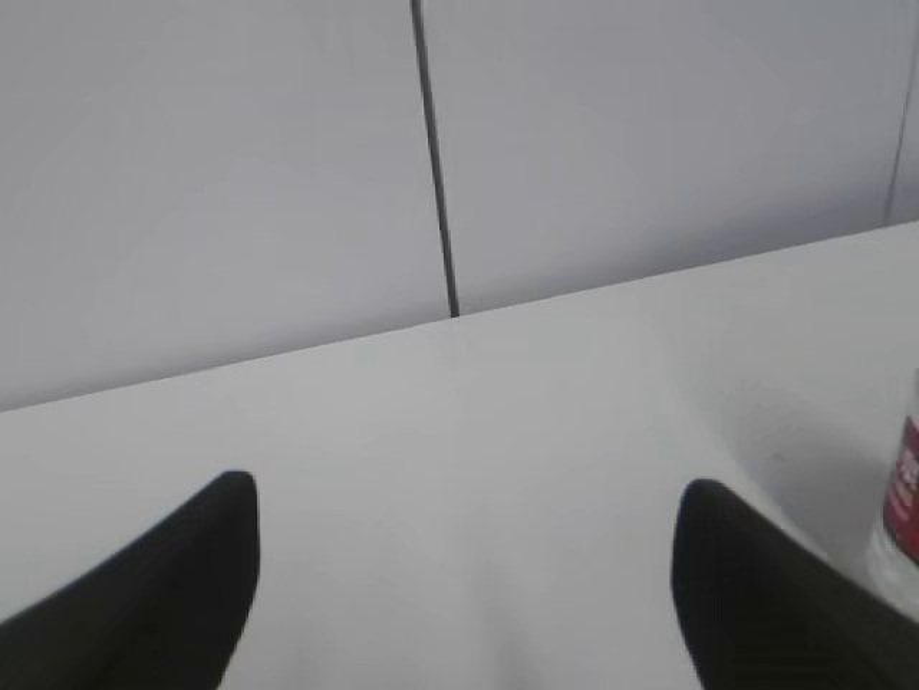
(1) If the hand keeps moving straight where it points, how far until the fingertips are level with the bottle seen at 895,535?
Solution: around 4.6 inches
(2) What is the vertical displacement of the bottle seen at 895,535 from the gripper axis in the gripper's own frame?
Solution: down: 3.7 inches
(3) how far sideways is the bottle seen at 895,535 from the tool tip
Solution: right: 6.2 inches
